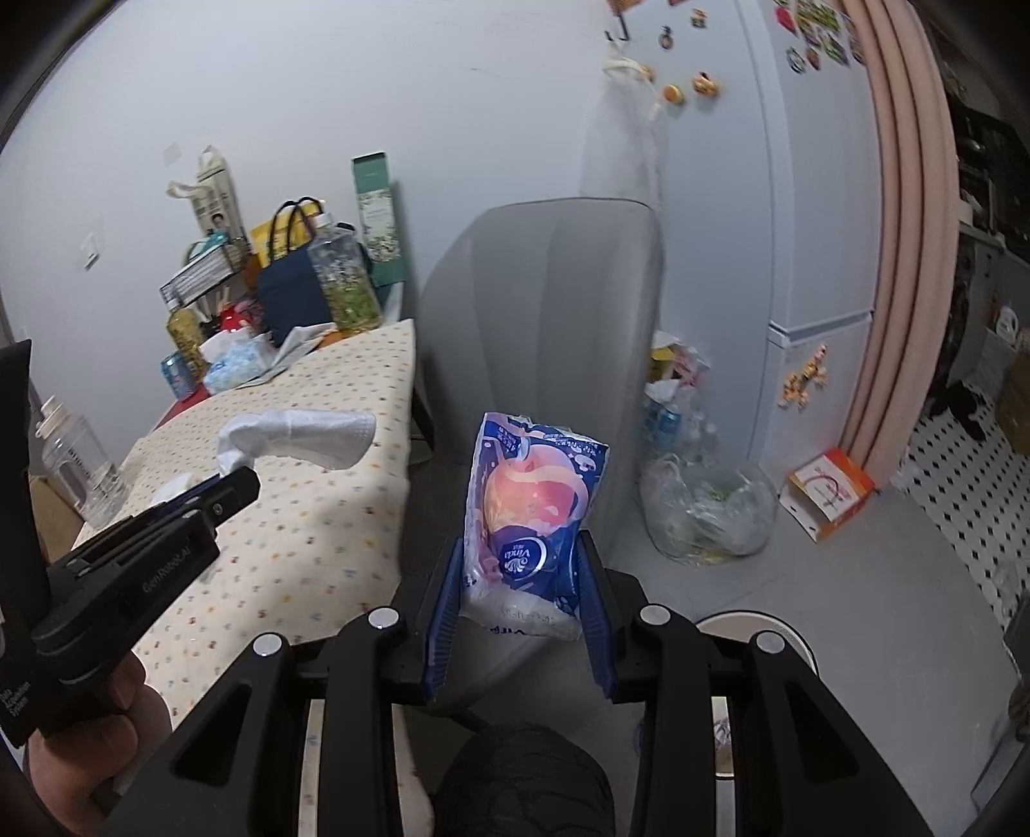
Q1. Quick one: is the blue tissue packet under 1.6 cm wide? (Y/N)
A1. N

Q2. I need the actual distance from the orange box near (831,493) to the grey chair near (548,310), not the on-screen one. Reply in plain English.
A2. My estimate is 97.8 cm.

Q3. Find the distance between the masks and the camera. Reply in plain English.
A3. Estimated at 17.3 cm.

